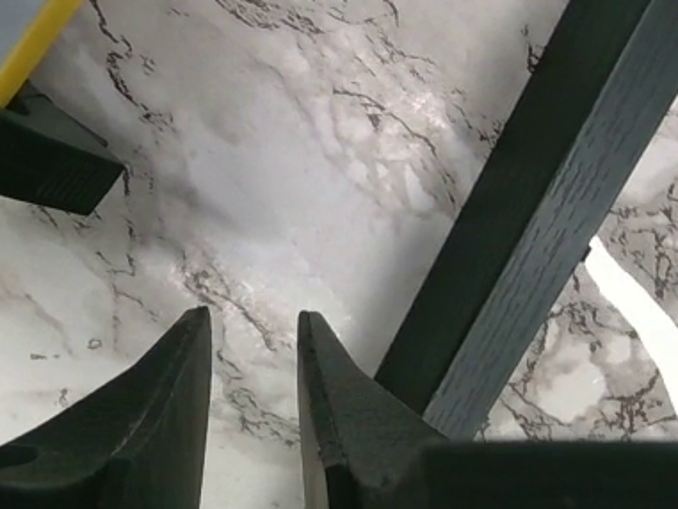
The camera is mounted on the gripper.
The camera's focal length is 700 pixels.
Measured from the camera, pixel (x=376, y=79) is 6.2 inches away.
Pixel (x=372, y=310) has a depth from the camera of 7.3 inches.
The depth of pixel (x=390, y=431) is 3.3 inches.
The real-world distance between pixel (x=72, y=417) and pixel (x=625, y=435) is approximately 7.7 inches.
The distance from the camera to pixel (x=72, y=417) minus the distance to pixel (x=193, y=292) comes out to -3.2 inches.
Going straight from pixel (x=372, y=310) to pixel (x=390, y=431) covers 4.0 inches.
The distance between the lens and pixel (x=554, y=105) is 6.2 inches.
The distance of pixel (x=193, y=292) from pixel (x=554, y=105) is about 3.7 inches.
